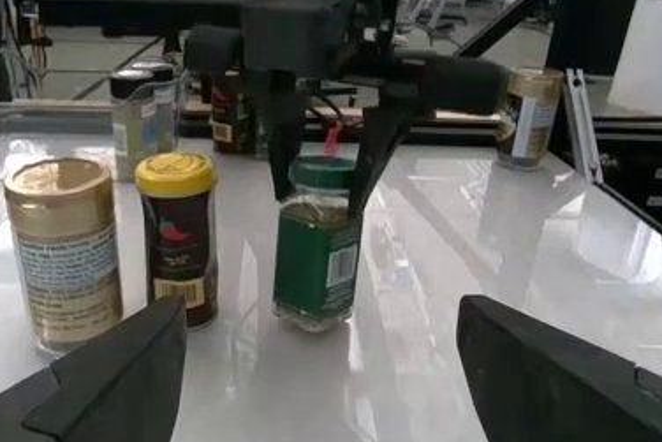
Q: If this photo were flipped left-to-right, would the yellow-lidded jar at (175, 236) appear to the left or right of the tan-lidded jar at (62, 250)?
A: Left
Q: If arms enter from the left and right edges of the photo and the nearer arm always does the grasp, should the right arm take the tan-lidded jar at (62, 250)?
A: No
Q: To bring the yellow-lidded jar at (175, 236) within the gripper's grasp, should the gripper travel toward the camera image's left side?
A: Yes
